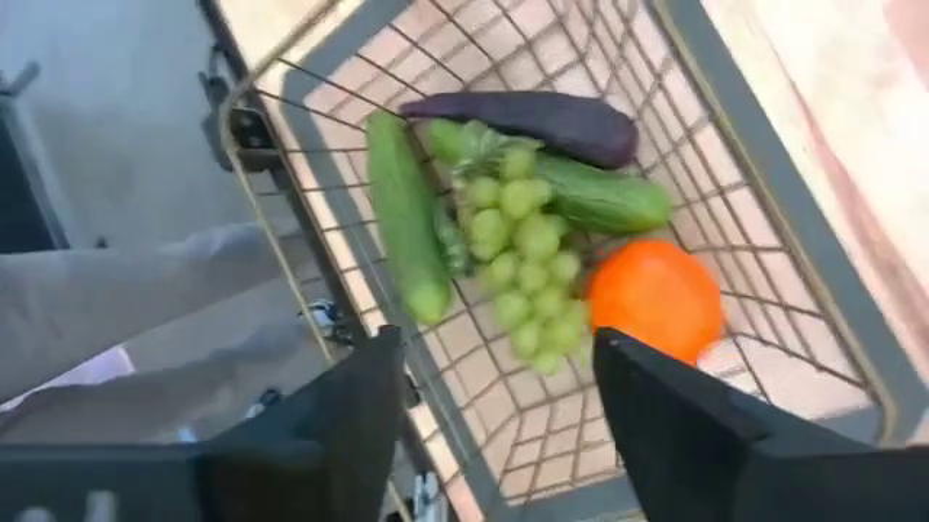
Would turning the camera right swing it toward or away from the orange tomato near 656,302? Return JSON. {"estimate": "toward"}
In the camera's view, which way, right or left, should the orange tomato near 656,302 be pushed to move it away from the gripper? Return JSON. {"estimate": "right"}
